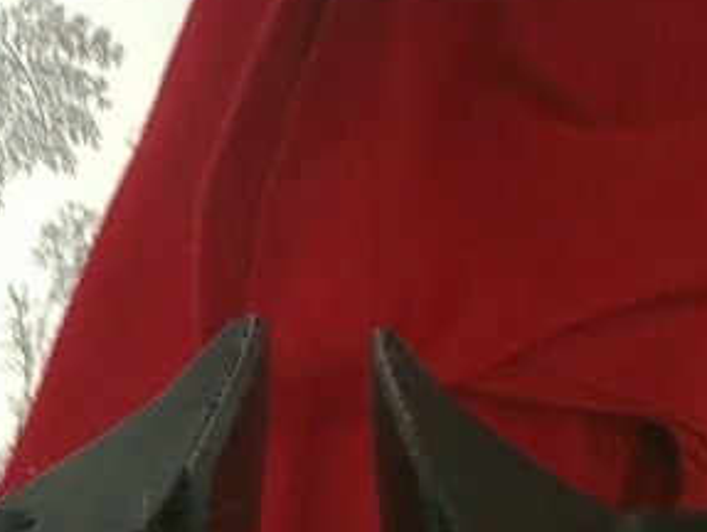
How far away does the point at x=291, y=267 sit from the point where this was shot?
18.9cm
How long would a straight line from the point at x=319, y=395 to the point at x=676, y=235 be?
7.3cm
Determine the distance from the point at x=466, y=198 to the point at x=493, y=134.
1.4cm
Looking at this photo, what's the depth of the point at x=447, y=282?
18.3cm
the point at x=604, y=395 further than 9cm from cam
Yes
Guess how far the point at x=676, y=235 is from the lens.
17.8cm
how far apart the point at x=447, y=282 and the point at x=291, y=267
3.0cm
